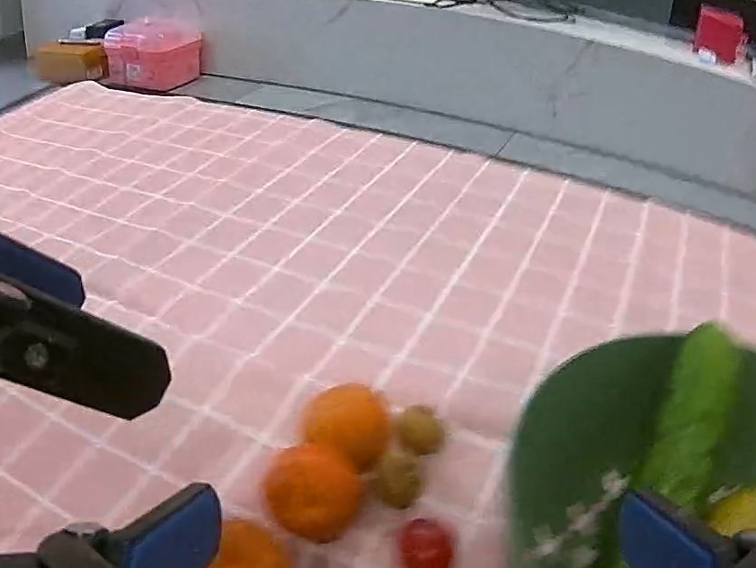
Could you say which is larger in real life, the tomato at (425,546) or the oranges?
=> oranges
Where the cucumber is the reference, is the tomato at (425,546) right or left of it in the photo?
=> left
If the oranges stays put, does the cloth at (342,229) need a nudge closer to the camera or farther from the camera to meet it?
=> closer
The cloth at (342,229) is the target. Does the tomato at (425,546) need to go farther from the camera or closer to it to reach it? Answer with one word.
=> farther
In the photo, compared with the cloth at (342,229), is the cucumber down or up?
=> down
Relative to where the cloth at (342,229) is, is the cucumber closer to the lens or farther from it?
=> closer
